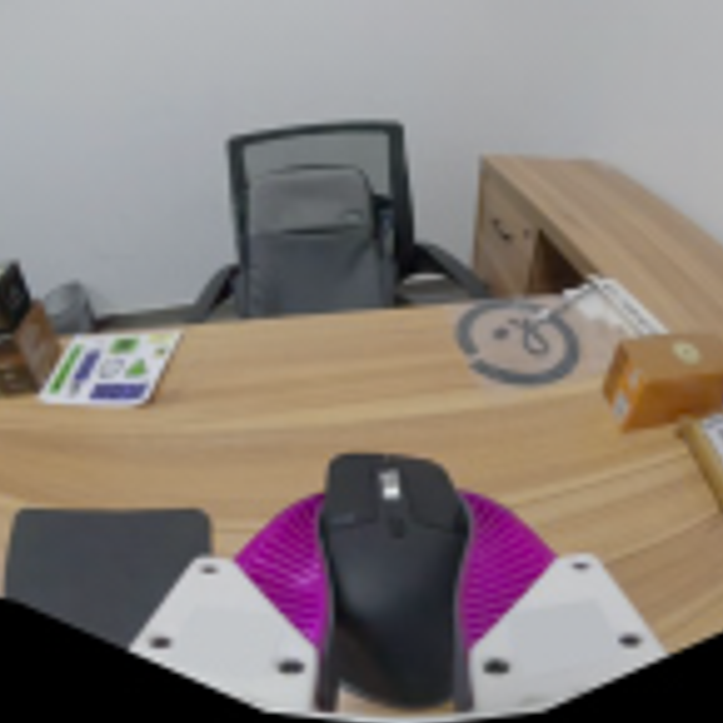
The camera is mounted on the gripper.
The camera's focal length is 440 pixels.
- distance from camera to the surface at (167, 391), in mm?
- 489 millimetres.
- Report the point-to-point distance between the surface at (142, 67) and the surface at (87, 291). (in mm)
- 1041 millimetres.
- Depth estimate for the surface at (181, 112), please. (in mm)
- 1305 millimetres.
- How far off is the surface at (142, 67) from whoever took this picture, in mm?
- 1155 millimetres.
